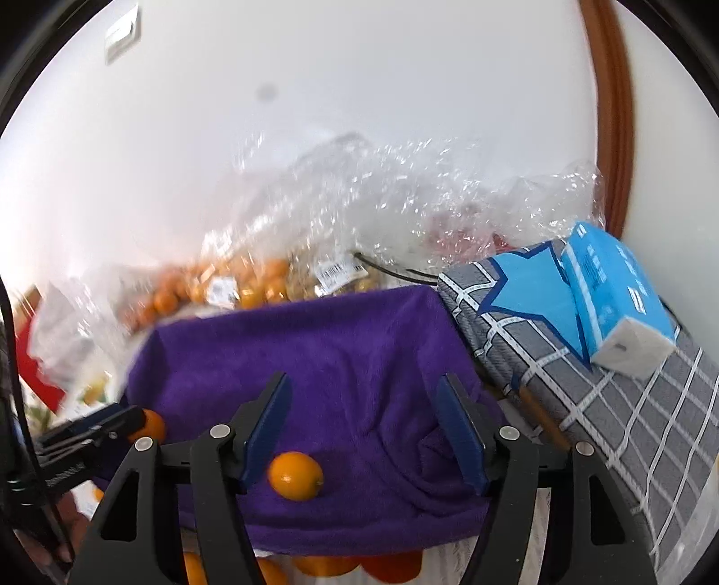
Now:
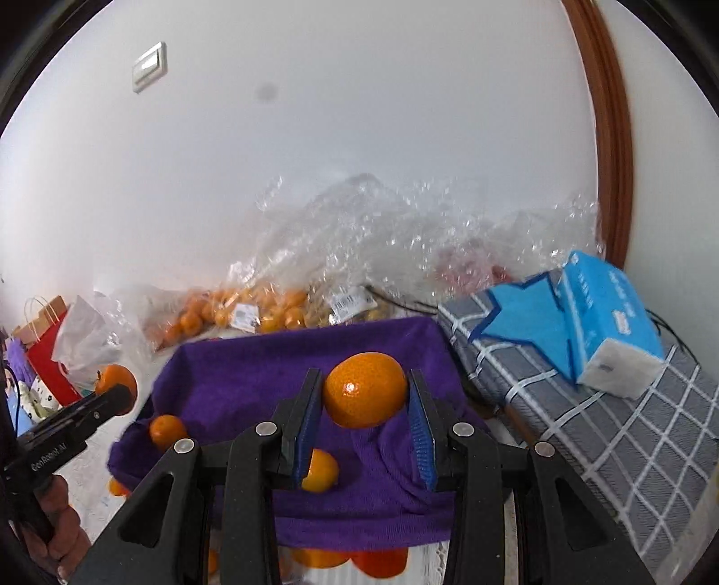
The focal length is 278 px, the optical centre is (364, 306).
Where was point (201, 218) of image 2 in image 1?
[173, 187]
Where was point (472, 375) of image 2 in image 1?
[479, 351]
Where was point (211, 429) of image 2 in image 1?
[189, 422]
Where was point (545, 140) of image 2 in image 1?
[545, 108]
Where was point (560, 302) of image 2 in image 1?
[565, 275]
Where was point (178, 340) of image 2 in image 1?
[153, 321]
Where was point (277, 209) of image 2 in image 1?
[256, 173]
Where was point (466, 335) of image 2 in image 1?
[474, 308]
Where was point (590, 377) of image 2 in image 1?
[604, 356]
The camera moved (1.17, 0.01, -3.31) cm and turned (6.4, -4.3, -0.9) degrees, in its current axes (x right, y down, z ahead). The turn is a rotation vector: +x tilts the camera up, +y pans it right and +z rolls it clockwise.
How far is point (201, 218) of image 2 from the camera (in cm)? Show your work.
Match in image 1: (173, 187)
Lens distortion: too large to triangulate
Depth by eye: about 41.1 cm
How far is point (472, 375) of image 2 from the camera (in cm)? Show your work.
Match in image 1: (479, 351)
Lens distortion: too large to triangulate
Depth by eye: about 23.2 cm
